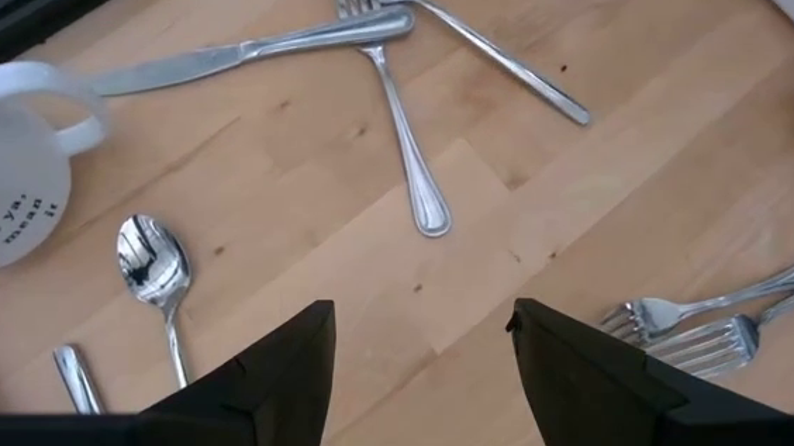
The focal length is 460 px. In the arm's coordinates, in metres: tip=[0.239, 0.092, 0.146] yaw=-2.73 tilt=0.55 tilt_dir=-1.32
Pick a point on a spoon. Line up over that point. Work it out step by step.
Spoon: pixel (152, 262)
Spot straight below the gripper: (372, 329)
Gap right in the picture ≈ -0.123 m
Gap up in the picture ≈ 0.036 m
Picture right, in the arm's axes = (cos(yaw), sin(yaw)) = (cos(-2.73), sin(-2.73)) = (-0.916, -0.400)
Picture up, in the arm's axes = (-sin(yaw), cos(yaw)) = (0.400, -0.916)
Move = gap right * picture right + gap up * picture up = -0.123 * (-0.916, -0.400) + 0.036 * (0.400, -0.916) = (0.127, 0.016) m
New position = tip + move = (0.239, 0.092) + (0.127, 0.016) = (0.366, 0.108) m
Length of the move = sqrt(0.127^2 + 0.016^2) = 0.128 m
Lined up before moving (within 0.02 m)? 0.128 >= 0.02, so no
